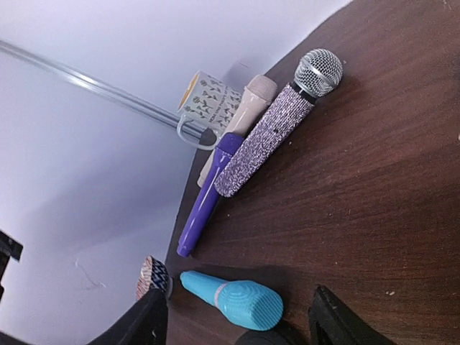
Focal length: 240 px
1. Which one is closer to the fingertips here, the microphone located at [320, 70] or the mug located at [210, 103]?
The microphone.
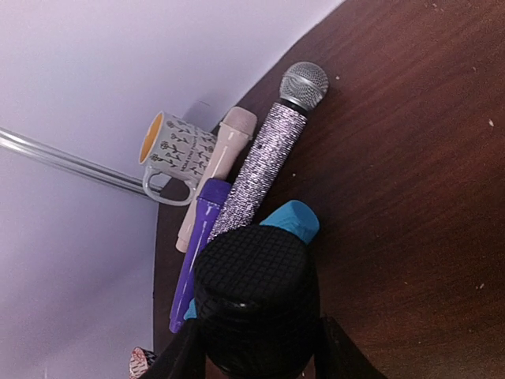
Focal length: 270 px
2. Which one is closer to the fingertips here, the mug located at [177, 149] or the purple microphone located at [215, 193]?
The purple microphone.
